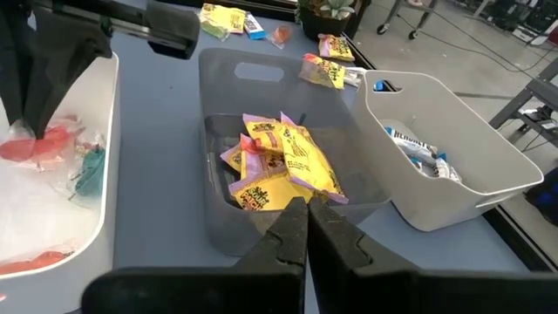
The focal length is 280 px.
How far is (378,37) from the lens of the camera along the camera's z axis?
3161mm

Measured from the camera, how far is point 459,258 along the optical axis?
0.291 metres

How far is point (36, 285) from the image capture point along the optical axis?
0.128m

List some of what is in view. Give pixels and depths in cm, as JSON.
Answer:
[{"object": "yellow packets", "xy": [292, 161], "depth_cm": 22.9}, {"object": "blue-and-white bars", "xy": [418, 151], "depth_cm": 37.0}]

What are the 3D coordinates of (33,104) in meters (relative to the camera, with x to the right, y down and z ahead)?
(-0.167, -0.038, 0.189)

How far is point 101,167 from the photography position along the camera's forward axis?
0.238m

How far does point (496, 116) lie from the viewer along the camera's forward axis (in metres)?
2.214

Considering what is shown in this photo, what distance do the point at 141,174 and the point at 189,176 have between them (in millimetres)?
41

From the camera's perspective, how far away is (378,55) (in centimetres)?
279.0

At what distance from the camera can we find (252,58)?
0.301 meters

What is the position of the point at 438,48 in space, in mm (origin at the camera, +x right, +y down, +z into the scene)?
(1938, -1377, 3476)

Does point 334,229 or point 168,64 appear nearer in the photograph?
point 334,229

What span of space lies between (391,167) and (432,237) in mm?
85

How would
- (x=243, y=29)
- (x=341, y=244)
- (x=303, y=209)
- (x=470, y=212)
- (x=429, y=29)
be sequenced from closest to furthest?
1. (x=341, y=244)
2. (x=303, y=209)
3. (x=470, y=212)
4. (x=243, y=29)
5. (x=429, y=29)

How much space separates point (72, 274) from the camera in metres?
0.133

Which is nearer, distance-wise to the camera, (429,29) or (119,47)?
(119,47)

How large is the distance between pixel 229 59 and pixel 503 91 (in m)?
3.789

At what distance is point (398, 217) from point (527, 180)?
14.1 centimetres
